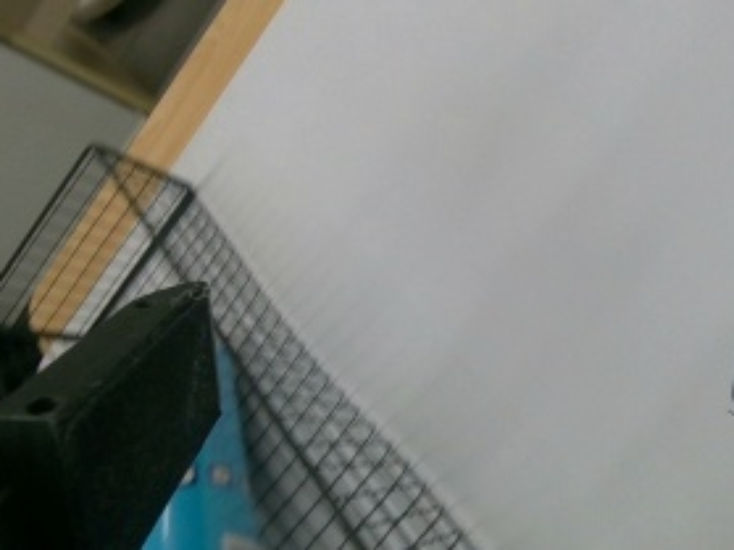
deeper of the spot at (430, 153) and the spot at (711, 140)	the spot at (430, 153)
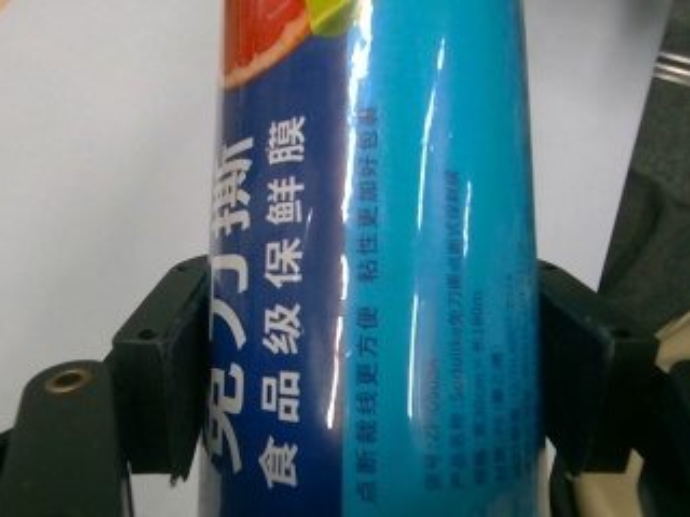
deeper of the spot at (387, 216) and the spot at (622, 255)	the spot at (622, 255)
